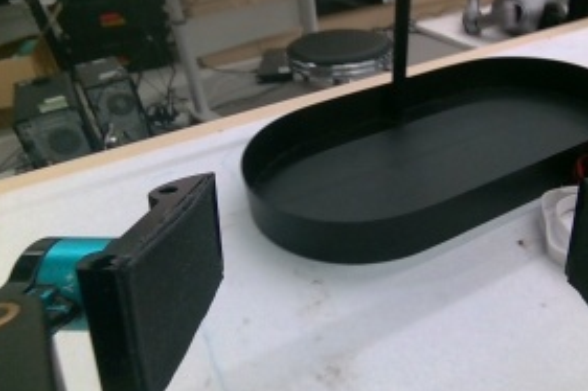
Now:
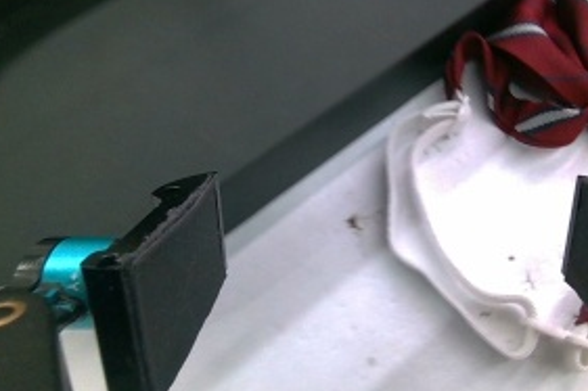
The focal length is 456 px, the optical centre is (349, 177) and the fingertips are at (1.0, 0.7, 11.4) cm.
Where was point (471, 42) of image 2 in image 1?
[586, 160]
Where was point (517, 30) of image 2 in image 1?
out of view
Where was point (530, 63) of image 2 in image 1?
out of view
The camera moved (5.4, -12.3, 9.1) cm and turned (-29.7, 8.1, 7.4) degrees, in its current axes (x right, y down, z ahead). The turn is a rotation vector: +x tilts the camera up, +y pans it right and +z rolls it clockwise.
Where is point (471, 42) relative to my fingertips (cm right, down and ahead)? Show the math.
Match in image 1: (586, 160)
Lens distortion: small
Without the rotation = (586, 160) rotated by (29.7, -8.1, -7.4) degrees = (523, -128)
Shift in y = -128 - 42 = -170 px
Pixels from centre = -128 - 177 = -305 px
Depth = (focal length × move down - pixels from centre × move ahead) / shift = (456 × (-12.3) - (-305) × 9.1) / (-170) = (-5608.8 - (-2775.5)) / (-170) = -2833.3 / (-170) = 16.7 cm
Right of the camera = (x - centre x) × depth / focal length = (471 - 349) × 16.7 / 456 = 4.5 cm
Down from the camera = (y - centre y) × depth / focal length = (42 - 177) × 16.7 / 456 = -4.9 cm
Offset = (right, down, depth) - fingertips = (4.5, -4.9, 16.7) - (1.0, 0.7, 11.4) = (3.5, -5.6, 5.3) cm
Would the fingertips close on that exact spot? no
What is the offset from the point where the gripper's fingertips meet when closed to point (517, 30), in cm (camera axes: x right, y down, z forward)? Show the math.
Match in image 1: out of view, so can't triangulate
Depth ≈ 16.3 cm
Right of the camera = (x - centre x) × depth / focal length = (517 - 349) × 16.3 / 456 = 6.0 cm
Down from the camera = (y - centre y) × depth / focal length = (30 - 177) × 16.3 / 456 = -5.3 cm
Offset = (right, down, depth) - fingertips = (6.0, -5.3, 16.3) - (1.0, 0.7, 11.4) = (5.0, -6.0, 4.9) cm
Would the fingertips close on that exact spot? no
